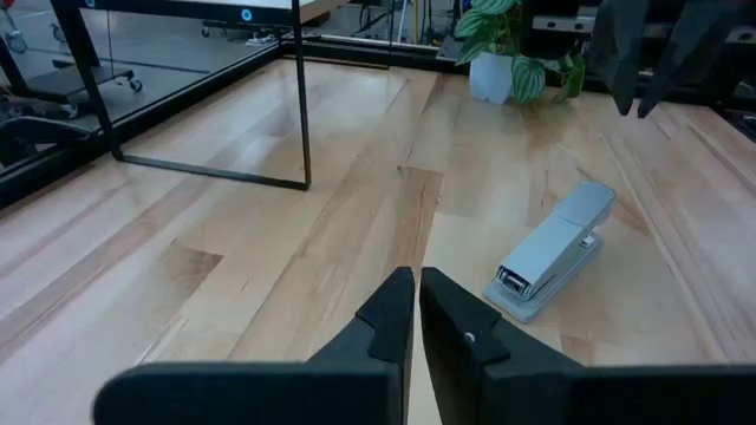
The axial distance from the jaws to the stapler near (553, 247) is one hundred thirty-two millimetres.
The stapler near (553, 247) is positioned to the gripper's right.
